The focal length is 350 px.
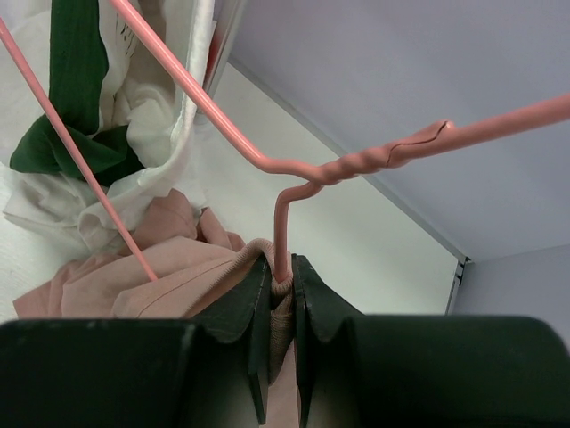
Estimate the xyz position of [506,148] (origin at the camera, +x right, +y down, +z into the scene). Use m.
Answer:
(0.335, -0.096, 0.518)

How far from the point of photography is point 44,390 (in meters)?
0.030

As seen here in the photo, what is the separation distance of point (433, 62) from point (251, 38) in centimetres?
29.0

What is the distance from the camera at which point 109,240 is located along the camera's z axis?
1.341ft

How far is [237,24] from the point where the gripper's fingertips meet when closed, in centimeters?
29.6

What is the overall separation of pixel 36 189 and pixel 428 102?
53.2cm

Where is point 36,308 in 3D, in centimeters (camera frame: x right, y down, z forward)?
(-26.2, 10.2, 37.0)

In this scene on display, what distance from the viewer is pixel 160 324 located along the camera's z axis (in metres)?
0.034

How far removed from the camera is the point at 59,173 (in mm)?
400

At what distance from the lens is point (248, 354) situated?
0.069 meters

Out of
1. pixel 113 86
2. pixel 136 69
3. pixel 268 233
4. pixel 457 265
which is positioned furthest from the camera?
pixel 457 265

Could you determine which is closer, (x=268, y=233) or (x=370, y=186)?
(x=268, y=233)

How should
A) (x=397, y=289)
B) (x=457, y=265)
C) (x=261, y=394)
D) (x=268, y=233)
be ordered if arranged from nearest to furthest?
(x=261, y=394) < (x=268, y=233) < (x=397, y=289) < (x=457, y=265)

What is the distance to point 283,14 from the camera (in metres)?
0.522

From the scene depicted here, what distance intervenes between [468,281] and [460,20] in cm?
50.7

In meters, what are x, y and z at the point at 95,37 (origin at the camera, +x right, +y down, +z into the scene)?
(-0.124, -0.116, 0.231)

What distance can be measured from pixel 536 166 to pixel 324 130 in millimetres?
340

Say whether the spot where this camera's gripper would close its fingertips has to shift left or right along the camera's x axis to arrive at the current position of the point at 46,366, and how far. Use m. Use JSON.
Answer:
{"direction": "left", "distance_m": 0.021}

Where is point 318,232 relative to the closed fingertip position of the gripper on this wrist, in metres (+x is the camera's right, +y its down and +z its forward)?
(0.060, 0.011, 0.428)

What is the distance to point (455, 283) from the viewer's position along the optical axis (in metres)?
0.696

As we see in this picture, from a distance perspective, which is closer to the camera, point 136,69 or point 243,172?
point 136,69

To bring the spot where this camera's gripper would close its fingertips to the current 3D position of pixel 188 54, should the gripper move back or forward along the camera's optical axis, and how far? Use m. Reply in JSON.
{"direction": "forward", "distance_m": 0.078}

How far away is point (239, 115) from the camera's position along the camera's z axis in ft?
1.884

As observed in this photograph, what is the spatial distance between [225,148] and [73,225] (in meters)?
0.240

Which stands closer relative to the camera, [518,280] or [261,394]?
[261,394]

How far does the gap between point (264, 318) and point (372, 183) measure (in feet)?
1.967

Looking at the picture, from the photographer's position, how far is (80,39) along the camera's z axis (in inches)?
8.32
